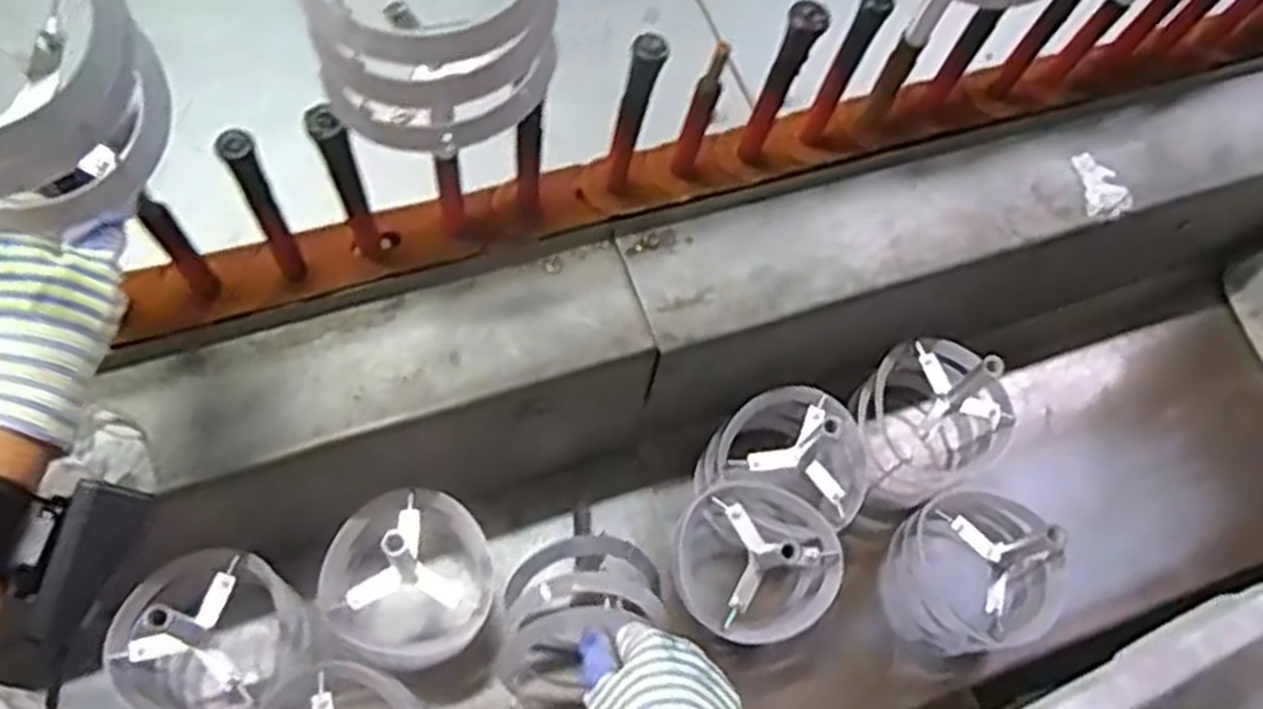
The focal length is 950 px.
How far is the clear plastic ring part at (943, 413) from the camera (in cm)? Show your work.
Edges: (915, 338), (915, 506)
Actual span ≈ 13.4 cm
Span in the image = 506 − 338 = 168 px
Depth = focal length × actual span ÷ span in the image = 950 × 13.4 ÷ 168 = 75.8 cm
